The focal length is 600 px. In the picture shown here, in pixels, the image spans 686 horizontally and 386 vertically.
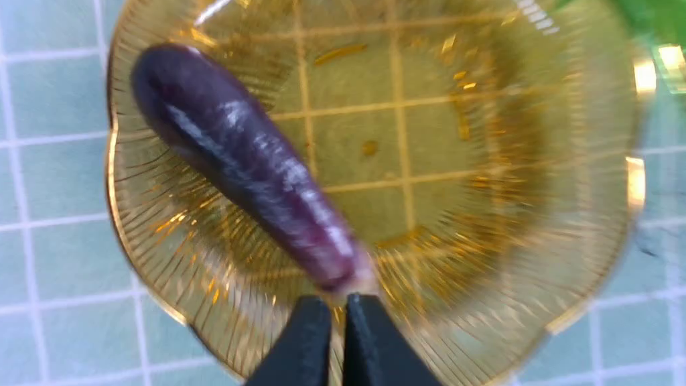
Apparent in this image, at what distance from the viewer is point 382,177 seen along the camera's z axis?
307mm

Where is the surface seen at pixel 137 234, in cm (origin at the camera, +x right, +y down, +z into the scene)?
(-8.9, 1.8, 26.1)

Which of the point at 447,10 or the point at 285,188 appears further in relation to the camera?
the point at 447,10

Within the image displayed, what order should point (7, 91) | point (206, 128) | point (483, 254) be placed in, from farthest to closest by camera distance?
1. point (483, 254)
2. point (7, 91)
3. point (206, 128)

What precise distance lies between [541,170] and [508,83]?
0.048 m

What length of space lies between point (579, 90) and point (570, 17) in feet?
0.119

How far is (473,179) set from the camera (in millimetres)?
315

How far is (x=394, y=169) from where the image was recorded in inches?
12.12

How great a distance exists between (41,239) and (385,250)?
168 millimetres

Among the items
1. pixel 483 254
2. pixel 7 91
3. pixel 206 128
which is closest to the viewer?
pixel 206 128

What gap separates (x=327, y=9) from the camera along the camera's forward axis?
28.9 cm

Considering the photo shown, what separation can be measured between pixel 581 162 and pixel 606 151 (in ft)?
0.042

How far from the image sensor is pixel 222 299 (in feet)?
0.941

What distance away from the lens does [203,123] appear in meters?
0.238

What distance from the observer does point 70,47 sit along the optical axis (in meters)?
0.280

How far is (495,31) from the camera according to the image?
303 mm

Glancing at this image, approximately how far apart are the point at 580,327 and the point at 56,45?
301 mm

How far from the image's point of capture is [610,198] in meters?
0.300

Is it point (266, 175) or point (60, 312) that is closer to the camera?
point (266, 175)

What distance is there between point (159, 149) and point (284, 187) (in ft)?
0.223

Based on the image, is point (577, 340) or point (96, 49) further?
point (577, 340)

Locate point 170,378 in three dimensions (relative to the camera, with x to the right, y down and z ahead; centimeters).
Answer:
(-8.6, 9.3, 30.2)

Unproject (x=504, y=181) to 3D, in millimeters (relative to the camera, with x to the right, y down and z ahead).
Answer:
(83, -6, 316)
